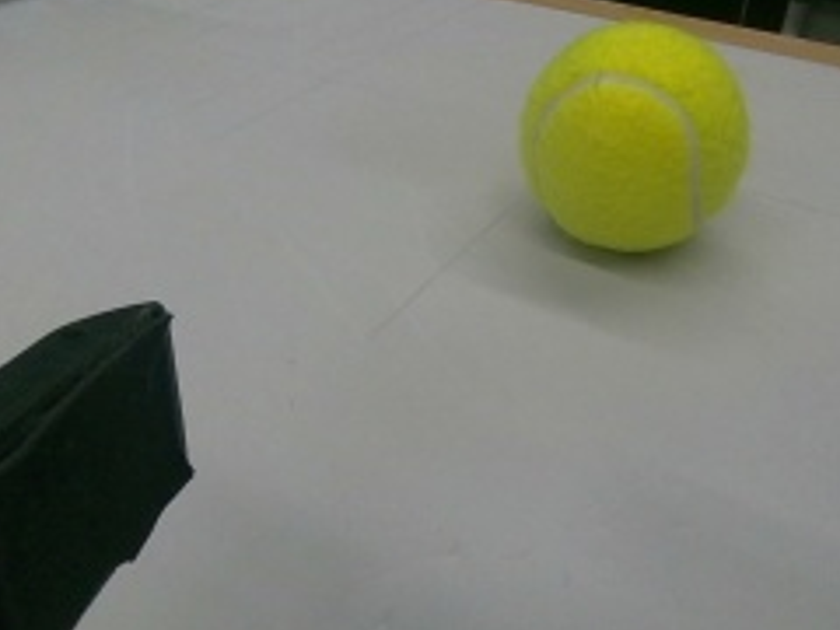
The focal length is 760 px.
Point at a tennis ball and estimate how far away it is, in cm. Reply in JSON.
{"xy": [635, 110], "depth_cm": 19.8}
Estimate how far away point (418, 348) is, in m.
0.202
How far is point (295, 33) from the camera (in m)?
0.384
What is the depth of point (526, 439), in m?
0.179
